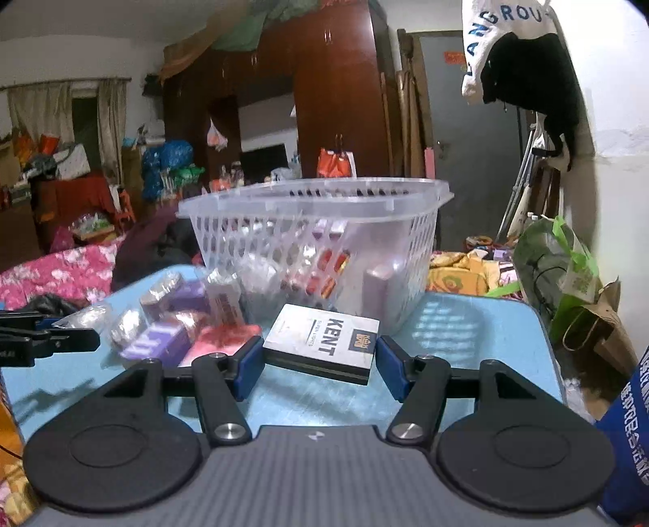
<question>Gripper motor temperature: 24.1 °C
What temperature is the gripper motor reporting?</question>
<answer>24.1 °C</answer>
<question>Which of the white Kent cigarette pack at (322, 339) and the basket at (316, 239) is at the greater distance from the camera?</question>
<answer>basket</answer>
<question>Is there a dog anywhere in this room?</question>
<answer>No, there is no dog in view.</answer>
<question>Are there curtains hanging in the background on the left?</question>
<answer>Yes, light-coloured curtains hang at the window on the left.</answer>
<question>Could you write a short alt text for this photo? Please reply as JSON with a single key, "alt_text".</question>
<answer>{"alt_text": "A black two-fingered gripper holds a small white box over a light blue table with a plastic basket, in a cluttered room."}</answer>
